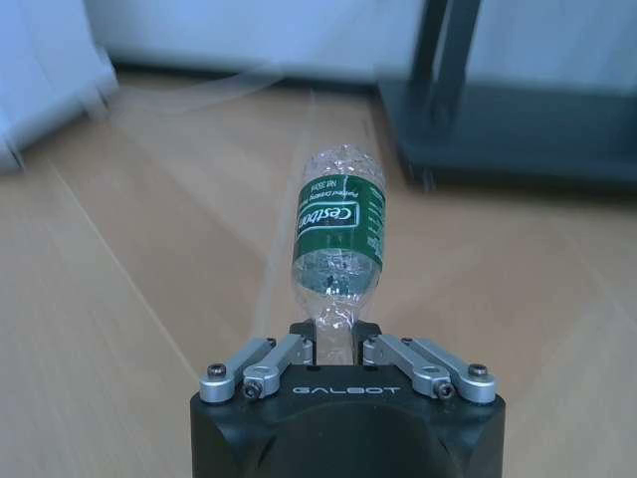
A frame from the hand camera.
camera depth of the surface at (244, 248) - 0.48 m
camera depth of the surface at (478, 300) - 0.43 m
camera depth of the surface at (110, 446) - 0.29 m
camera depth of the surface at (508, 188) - 0.65 m
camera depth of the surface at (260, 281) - 0.43 m
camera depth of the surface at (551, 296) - 0.45 m
